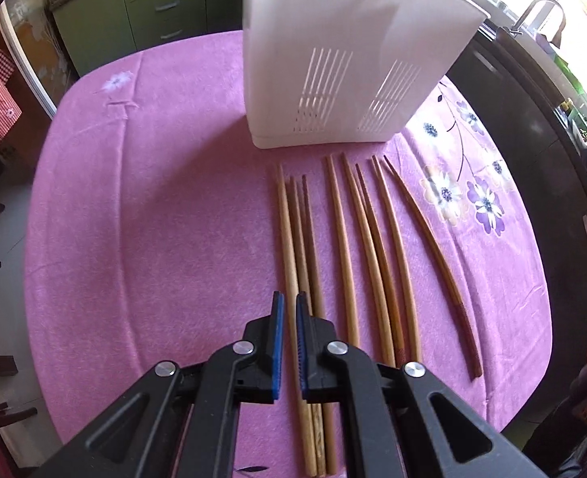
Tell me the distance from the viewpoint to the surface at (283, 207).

approximately 17.4 centimeters

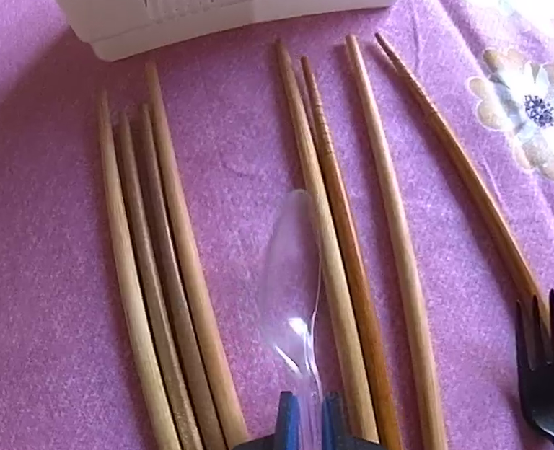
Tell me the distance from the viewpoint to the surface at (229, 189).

approximately 15.2 centimeters

